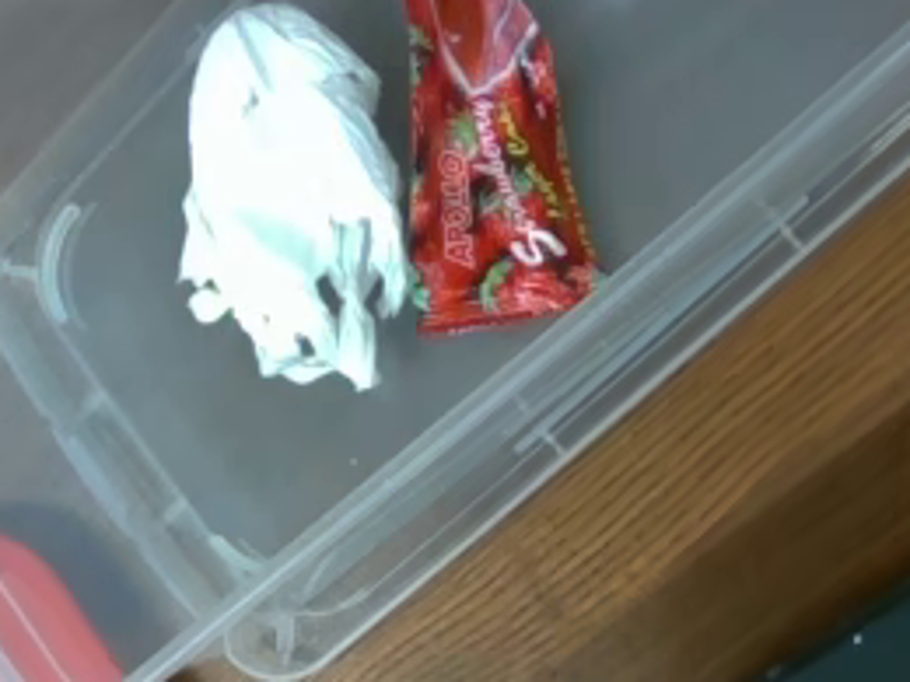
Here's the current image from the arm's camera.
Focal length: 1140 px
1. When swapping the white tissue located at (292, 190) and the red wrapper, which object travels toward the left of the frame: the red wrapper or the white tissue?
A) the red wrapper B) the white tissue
A
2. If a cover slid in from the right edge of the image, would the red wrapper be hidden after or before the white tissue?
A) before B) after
A
